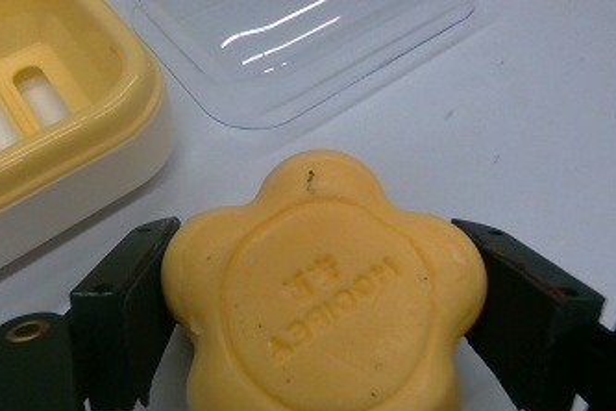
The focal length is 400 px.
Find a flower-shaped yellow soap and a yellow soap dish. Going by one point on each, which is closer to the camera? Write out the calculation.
Flower-shaped yellow soap: at (324, 282), depth ≈ 6.6 cm
Yellow soap dish: at (47, 167), depth ≈ 9.1 cm
Compare the depths: 6.6 < 9.1
Closer: flower-shaped yellow soap
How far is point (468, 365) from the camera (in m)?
0.094
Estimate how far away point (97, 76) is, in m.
0.126
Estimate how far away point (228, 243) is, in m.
0.070
